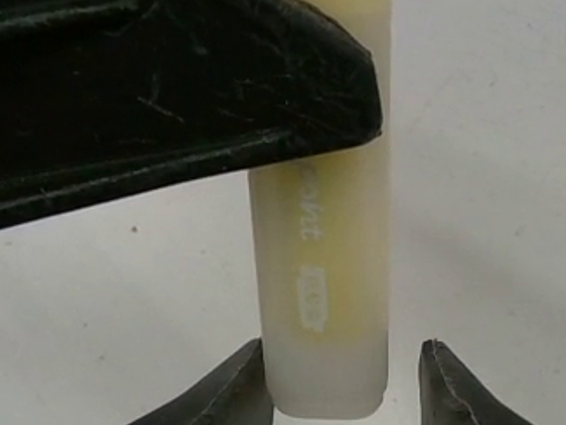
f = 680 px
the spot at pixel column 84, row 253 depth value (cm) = 52.0
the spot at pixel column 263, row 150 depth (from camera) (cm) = 10.0
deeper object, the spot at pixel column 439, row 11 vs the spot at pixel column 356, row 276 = spot at pixel column 439, row 11
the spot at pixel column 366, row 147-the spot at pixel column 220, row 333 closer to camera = spot at pixel column 366, row 147
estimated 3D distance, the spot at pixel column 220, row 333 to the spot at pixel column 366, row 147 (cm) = 32.6
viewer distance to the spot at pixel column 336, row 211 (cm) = 11.0
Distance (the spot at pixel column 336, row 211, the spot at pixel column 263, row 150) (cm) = 1.7
